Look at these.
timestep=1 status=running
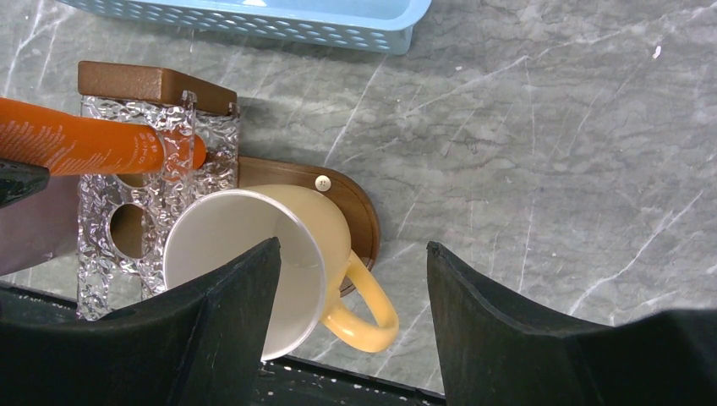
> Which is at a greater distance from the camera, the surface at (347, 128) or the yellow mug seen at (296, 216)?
surface at (347, 128)
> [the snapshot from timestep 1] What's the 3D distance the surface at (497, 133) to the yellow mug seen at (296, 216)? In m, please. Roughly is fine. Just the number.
0.17
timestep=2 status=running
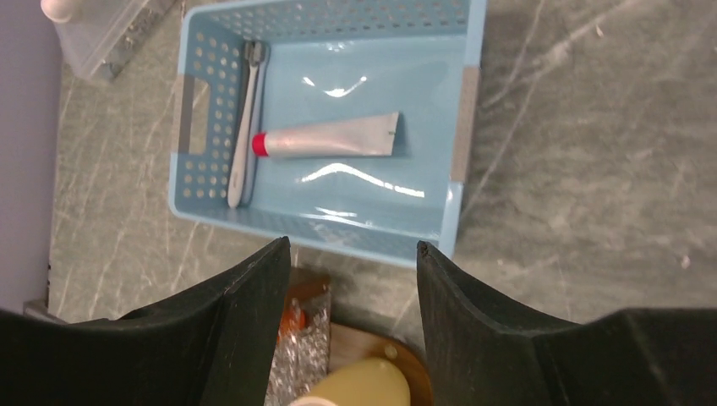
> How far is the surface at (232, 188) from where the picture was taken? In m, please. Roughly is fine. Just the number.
0.42
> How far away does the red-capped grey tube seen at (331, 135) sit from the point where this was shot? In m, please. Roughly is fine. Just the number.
0.37
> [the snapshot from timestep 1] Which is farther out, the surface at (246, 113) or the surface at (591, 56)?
surface at (246, 113)
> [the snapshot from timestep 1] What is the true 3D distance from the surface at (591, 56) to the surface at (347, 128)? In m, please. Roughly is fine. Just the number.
0.18
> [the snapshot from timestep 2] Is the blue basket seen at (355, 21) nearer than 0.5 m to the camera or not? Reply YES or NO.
YES
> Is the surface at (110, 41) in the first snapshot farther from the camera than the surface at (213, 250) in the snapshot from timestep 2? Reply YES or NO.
NO
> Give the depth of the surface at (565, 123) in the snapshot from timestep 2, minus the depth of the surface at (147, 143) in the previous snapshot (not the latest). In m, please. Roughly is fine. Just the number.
0.09
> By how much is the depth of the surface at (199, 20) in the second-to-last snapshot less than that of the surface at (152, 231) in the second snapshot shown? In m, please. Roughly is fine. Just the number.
0.26
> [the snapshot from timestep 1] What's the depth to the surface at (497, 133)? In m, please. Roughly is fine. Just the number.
0.27
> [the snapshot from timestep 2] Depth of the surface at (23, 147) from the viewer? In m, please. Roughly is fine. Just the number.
0.63
